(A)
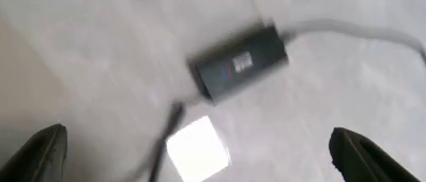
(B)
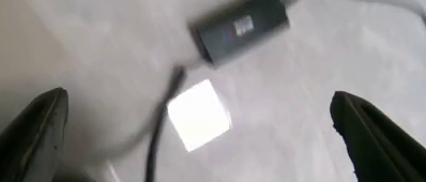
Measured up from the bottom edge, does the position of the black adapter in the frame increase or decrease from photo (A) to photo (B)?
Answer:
increase
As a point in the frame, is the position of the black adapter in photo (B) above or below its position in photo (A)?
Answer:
above
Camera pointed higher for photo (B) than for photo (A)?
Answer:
no
